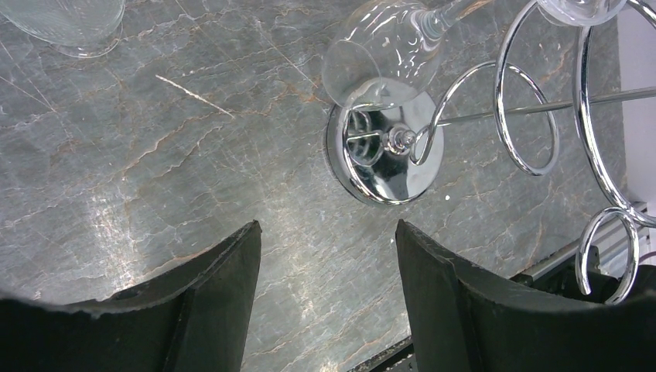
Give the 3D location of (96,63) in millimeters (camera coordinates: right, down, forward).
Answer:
(-181, -94, 253)

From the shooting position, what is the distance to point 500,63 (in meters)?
0.191

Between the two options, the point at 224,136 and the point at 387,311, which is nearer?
the point at 224,136

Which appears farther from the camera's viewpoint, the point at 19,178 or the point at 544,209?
the point at 544,209

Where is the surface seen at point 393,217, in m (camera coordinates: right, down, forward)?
(0.069, 0.034, 0.387)

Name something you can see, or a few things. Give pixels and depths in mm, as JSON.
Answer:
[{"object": "worktop", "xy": [155, 155], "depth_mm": 274}]

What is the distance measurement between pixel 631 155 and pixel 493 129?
15.52 inches

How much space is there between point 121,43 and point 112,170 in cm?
9.9

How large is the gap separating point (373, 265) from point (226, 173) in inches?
7.43

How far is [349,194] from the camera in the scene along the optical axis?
0.359 metres

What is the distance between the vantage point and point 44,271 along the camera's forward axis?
0.802 ft

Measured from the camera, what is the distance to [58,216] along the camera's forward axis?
9.71 inches

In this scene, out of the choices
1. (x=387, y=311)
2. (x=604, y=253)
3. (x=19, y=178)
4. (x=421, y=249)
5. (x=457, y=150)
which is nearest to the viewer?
(x=421, y=249)

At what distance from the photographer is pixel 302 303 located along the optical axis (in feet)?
1.115

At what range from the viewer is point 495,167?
46.4 centimetres

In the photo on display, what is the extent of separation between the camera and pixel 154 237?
276 mm

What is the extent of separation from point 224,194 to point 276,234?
0.063m

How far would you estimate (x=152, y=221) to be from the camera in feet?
0.902
